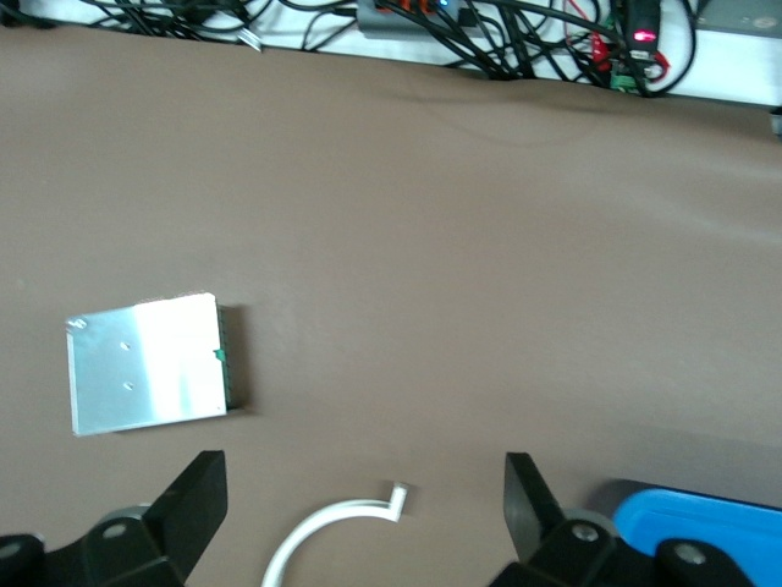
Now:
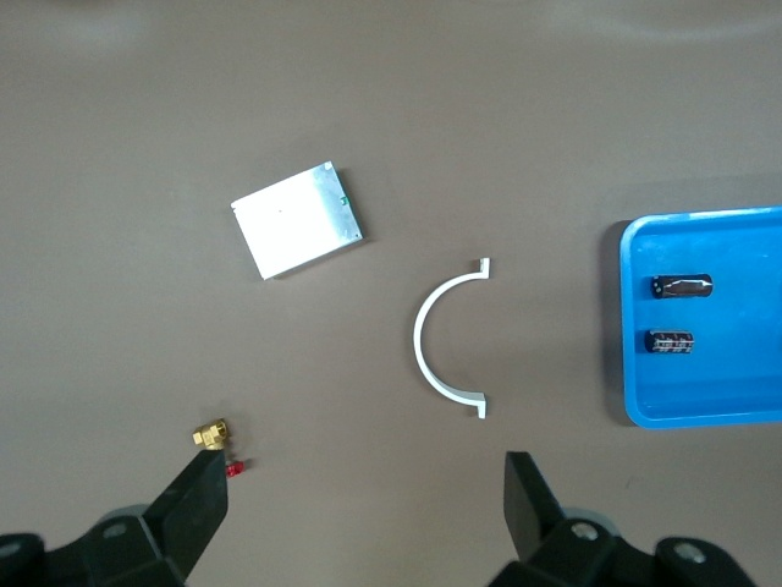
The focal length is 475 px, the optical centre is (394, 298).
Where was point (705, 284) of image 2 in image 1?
out of view
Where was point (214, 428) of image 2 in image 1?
out of view
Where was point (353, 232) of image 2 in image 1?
[218, 403]
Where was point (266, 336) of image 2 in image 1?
[69, 511]
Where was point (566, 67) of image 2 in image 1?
[577, 239]
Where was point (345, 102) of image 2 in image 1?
[268, 217]
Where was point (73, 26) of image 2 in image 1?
out of view
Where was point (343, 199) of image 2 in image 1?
[217, 353]
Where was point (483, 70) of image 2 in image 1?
[461, 217]
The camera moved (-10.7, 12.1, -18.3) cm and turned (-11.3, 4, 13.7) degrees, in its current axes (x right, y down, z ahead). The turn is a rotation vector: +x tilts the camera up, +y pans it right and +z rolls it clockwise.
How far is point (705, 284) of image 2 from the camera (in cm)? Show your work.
In image 1: out of view, so can't triangulate
Estimated depth ≈ 56.5 cm
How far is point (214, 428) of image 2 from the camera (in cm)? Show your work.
In image 1: out of view, so can't triangulate
Estimated depth ≈ 59.9 cm
